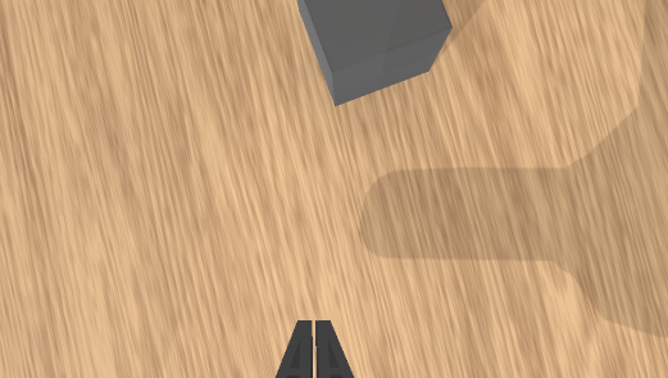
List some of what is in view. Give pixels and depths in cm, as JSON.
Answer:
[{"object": "block", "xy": [369, 5], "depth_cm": 21.0}]

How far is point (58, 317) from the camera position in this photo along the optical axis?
0.881 feet

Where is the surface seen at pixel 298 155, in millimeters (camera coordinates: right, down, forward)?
(-16, -15, 270)

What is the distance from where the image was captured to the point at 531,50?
271 millimetres

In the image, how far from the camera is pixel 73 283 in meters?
0.269

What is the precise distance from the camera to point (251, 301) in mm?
267

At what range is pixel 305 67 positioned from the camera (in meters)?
0.272

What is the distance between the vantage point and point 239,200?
0.885 feet

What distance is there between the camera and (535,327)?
264mm

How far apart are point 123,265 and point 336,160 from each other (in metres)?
0.104

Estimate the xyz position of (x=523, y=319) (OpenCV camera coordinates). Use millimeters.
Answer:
(79, 55, 265)

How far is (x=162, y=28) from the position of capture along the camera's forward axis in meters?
0.275
